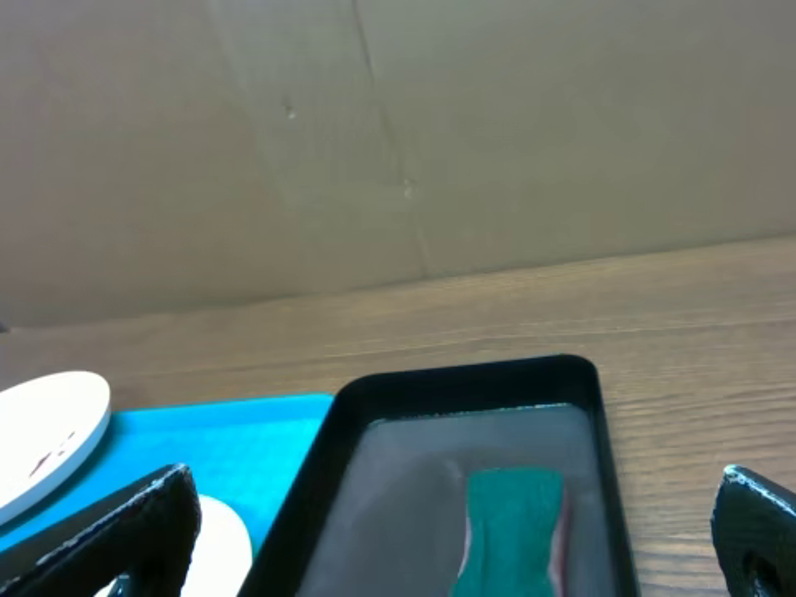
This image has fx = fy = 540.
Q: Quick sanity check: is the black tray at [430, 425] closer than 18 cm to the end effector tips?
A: nope
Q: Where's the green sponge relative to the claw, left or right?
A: right
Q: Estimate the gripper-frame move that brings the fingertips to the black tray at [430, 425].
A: left 1.9 cm, down 18.3 cm and forward 25.3 cm
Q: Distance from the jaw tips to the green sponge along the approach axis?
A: ~10.5 cm
